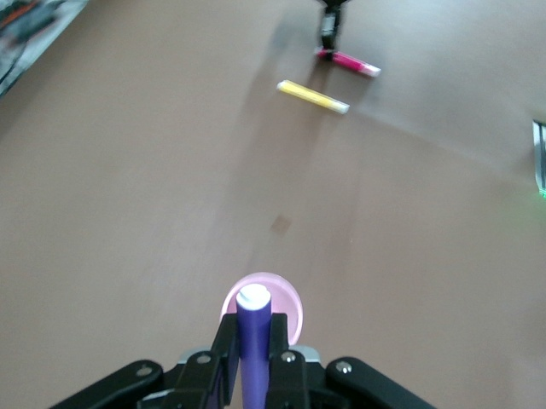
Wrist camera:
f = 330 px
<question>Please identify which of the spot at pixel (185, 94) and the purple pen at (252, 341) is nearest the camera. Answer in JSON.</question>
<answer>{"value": "purple pen at (252, 341)"}</answer>
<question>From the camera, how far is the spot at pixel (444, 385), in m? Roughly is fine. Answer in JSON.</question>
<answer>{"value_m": 0.47}</answer>
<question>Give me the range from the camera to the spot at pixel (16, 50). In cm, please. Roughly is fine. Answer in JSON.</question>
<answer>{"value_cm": 52}</answer>
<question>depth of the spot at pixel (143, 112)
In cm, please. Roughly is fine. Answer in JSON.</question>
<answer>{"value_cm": 54}</answer>
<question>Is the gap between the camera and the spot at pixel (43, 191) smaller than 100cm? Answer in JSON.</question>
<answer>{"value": true}</answer>
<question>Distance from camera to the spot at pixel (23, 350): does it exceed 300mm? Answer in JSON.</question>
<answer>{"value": true}</answer>
